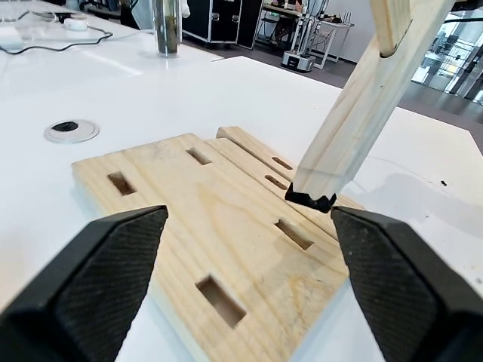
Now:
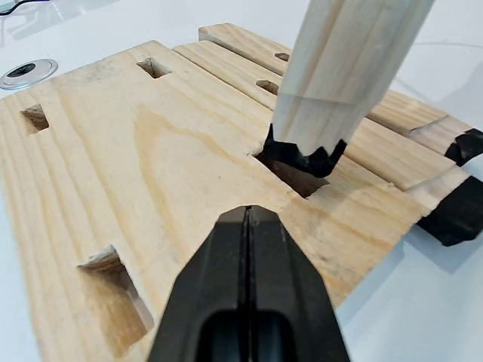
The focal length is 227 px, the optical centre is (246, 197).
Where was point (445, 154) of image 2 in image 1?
hidden
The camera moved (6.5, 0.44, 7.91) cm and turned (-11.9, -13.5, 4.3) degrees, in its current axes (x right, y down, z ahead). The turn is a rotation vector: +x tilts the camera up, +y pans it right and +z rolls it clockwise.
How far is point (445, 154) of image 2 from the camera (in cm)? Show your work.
Same point in image 1: hidden, so can't triangulate
Estimated depth ≈ 12.3 cm
